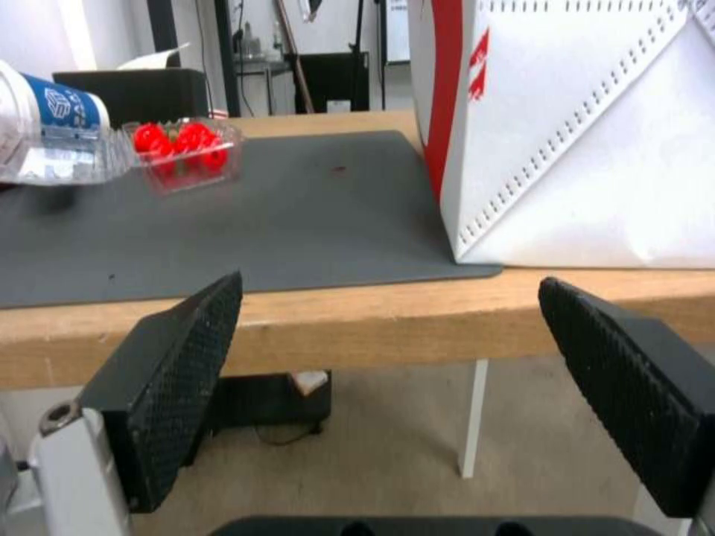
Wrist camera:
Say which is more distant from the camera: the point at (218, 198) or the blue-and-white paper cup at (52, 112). My answer is the blue-and-white paper cup at (52, 112).
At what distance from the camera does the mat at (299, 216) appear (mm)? That's 277 mm.
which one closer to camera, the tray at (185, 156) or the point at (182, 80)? The tray at (185, 156) is the nearer one.
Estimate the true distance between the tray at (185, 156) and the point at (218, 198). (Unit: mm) Approximately 36 mm.
